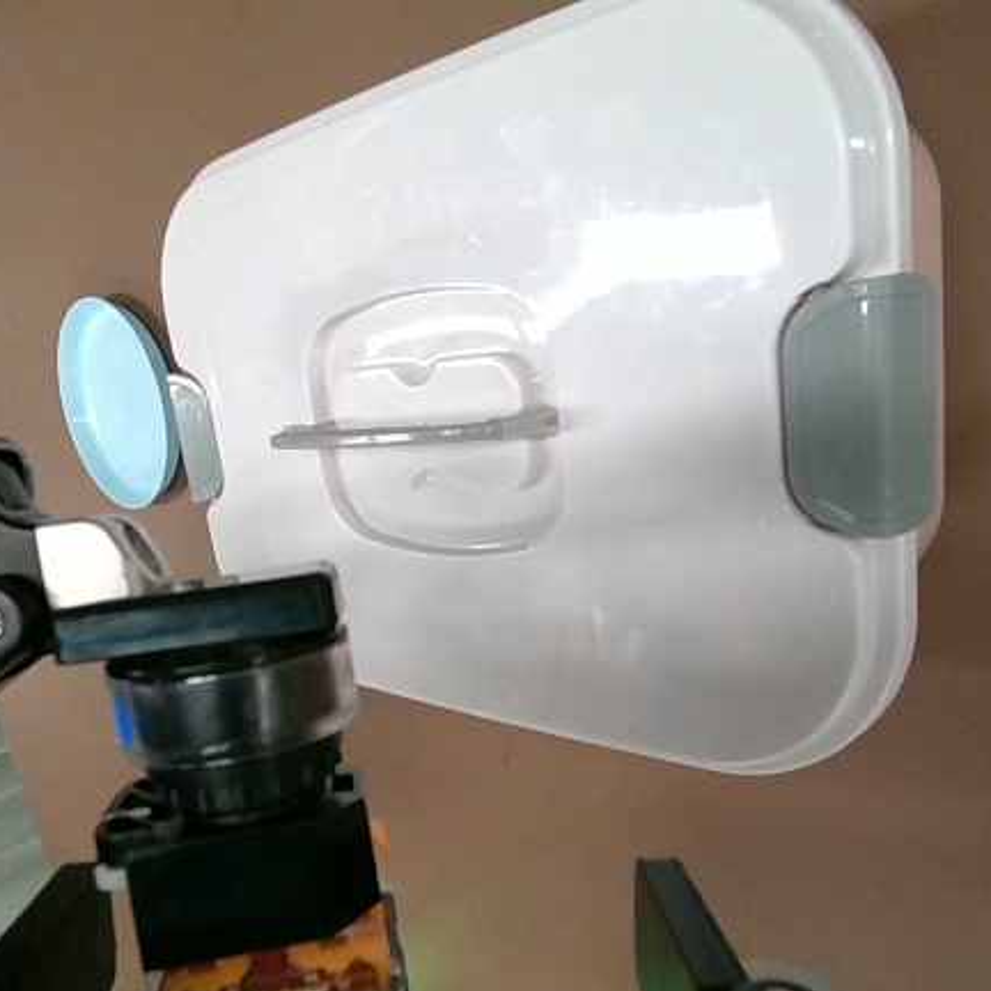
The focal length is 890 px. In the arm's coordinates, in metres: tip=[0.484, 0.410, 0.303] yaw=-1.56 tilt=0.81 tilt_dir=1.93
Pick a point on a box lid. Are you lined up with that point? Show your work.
Box lid: at (609, 391)
Spot straight below the gripper: (373, 877)
Gap right in the image ~ -0.052 m (measured in the arm's xy plane; from this camera angle, the point appears right of the landing spot)
Gap up in the image ~ 0.063 m
Image right, in the arm's axes = (cos(yaw), sin(yaw)) = (cos(-1.56), sin(-1.56)) = (0.011, -1.000)
Image up, in the arm's axes = (-sin(yaw), cos(yaw)) = (1.000, 0.011)
Move = gap right * image right + gap up * image up = -0.052 * (0.011, -1.000) + 0.063 * (1.000, 0.011) = (0.062, 0.053) m
Goal = tip + move = (0.484, 0.410) + (0.062, 0.053) = (0.546, 0.463) m
Length of the move = sqrt(0.062**2 + 0.053**2) = 0.082 m
Lined up (within 0.02 m)? 0.082 >= 0.02, so no
